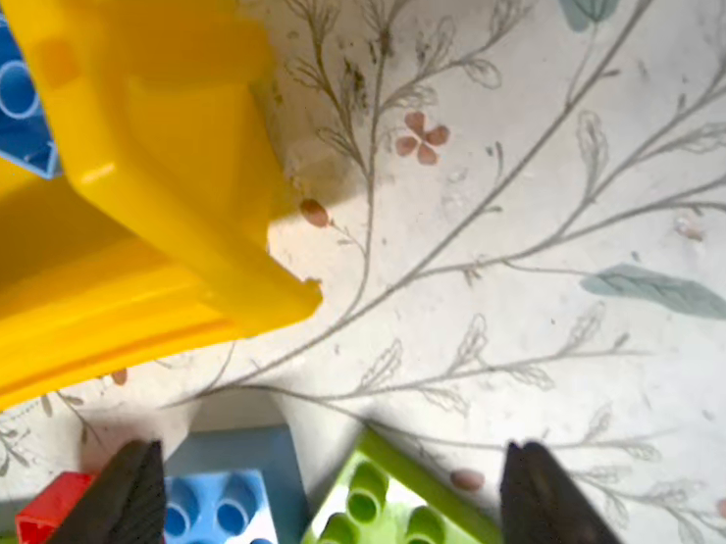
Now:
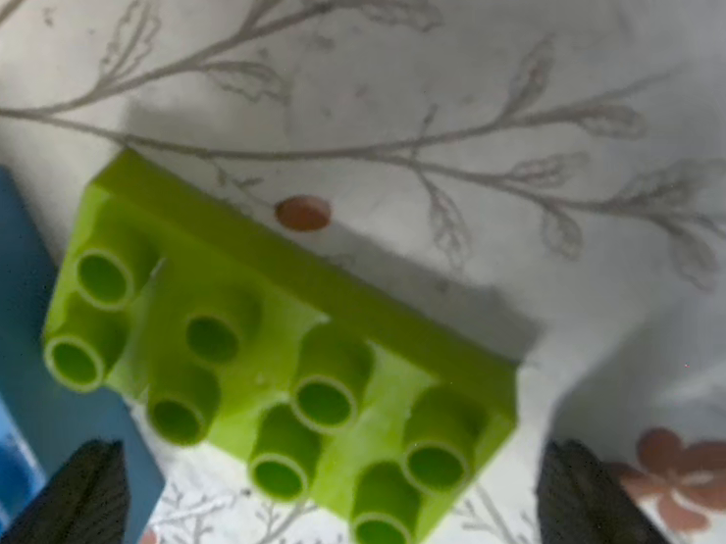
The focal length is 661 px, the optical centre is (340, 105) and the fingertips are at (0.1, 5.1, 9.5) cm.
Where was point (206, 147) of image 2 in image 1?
[414, 433]
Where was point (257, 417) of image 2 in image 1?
out of view
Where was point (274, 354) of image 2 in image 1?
out of view
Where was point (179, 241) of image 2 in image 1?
[398, 489]
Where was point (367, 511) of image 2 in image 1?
out of view
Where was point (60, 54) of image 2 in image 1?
[339, 369]
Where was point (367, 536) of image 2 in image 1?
out of view
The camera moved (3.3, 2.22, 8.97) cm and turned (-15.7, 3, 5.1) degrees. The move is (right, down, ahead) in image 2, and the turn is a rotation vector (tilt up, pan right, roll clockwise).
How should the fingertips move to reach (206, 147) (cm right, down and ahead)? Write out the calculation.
Same point in image 1: (414, 433)
Lens distortion: small
Corrected for the turn = (414, 433) rotated by (15.7, -3, -5.1) degrees = (393, 223)
Disparity in x = 393 - 206 = 187 px
Pixels from centre = 393 - 340 = 53 px
Depth = (focal length * move right - pixels from centre * move ahead) / disparity = (661 * 3.3 - 53 * 8.97) / 187 = (2181.3 - 475.41) / 187 = 1705.89 / 187 = 9.1 cm
Right of the camera = (x - centre x) * depth / focal length = (206 - 340) * 9.1 / 661 = -1.8 cm
Down from the camera = (y - centre y) * depth / focal length = (147 - 105) * 9.1 / 661 = 0.6 cm
Offset = (right, down, depth) - fingertips = (-1.8, 0.6, 9.1) - (0.1, 5.1, 9.5) = (-1.9, -4.5, -0.4) cm
Between the fingers? no
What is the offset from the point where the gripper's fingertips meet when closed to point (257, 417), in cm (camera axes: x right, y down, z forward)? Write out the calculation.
Same point in image 1: out of view, so can't triangulate
Depth ~ 9.5 cm
Right of the camera ~ -1.2 cm
Down from the camera ~ 4.2 cm
Offset = (right, down, depth) - fingertips = (-1.2, 4.2, 9.5) - (0.1, 5.1, 9.5) = (-1.3, -0.9, 0.0) cm
Between the fingers? yes
